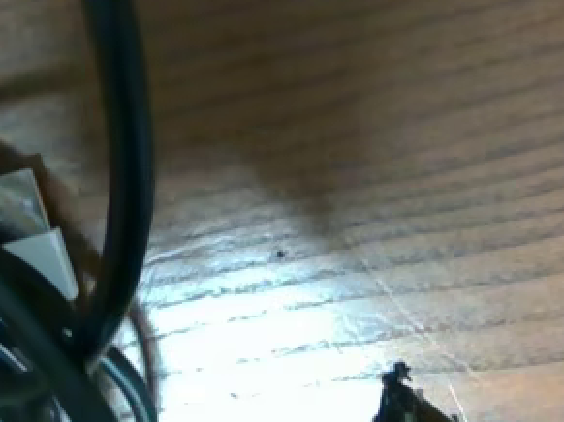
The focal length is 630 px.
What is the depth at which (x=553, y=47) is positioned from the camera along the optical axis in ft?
0.394

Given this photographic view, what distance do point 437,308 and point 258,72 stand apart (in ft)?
0.196

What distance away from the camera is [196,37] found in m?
0.111

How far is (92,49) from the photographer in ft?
0.358

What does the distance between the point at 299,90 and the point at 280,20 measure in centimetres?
1.3

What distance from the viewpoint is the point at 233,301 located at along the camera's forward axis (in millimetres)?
126

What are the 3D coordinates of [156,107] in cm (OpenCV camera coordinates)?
(-2.3, -1.9, 11.4)

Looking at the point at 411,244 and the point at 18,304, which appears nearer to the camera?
the point at 18,304

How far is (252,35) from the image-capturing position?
0.369 ft

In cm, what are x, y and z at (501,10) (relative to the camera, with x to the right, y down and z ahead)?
(3.8, -3.5, 11.7)

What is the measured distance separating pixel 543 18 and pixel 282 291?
69 mm

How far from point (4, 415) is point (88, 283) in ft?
0.095

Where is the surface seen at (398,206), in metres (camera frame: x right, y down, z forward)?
(0.022, -0.001, 0.125)

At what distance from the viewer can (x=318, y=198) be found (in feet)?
0.401

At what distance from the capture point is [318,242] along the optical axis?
12.5 cm

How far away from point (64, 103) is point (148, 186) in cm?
2.1

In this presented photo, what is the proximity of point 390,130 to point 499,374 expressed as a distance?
0.058 meters

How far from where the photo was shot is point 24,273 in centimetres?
11.0

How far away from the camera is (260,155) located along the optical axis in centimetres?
11.9

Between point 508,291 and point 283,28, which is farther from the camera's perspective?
point 508,291
